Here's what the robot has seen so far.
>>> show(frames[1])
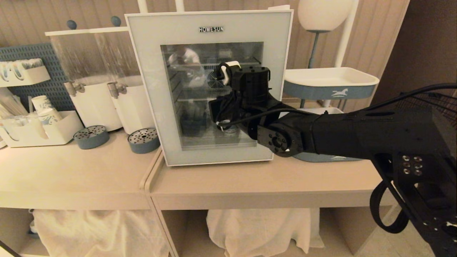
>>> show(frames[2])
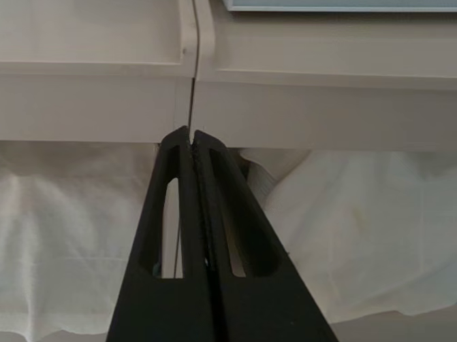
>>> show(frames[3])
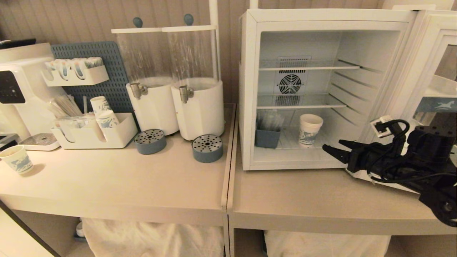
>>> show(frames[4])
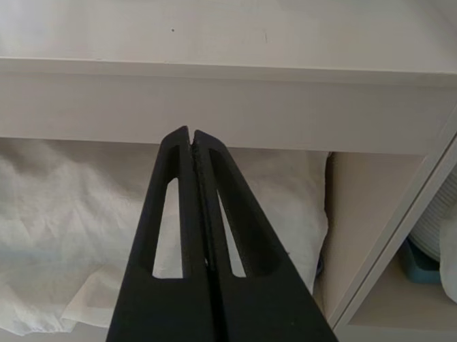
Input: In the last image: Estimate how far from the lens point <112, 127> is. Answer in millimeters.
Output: 433 millimetres
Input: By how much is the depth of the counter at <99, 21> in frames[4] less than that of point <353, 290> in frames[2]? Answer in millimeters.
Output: 386 millimetres
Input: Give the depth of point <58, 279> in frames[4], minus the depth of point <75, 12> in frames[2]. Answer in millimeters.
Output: 266 millimetres
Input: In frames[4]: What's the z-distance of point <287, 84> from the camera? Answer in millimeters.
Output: 405 millimetres
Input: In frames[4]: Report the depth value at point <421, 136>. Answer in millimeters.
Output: 467 millimetres
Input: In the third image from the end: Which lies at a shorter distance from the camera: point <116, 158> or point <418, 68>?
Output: Point <418, 68>
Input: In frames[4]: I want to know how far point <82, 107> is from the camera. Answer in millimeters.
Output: 413 millimetres
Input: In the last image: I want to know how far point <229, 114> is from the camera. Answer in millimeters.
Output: 427 millimetres
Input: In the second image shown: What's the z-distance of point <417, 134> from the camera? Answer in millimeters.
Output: 515 millimetres
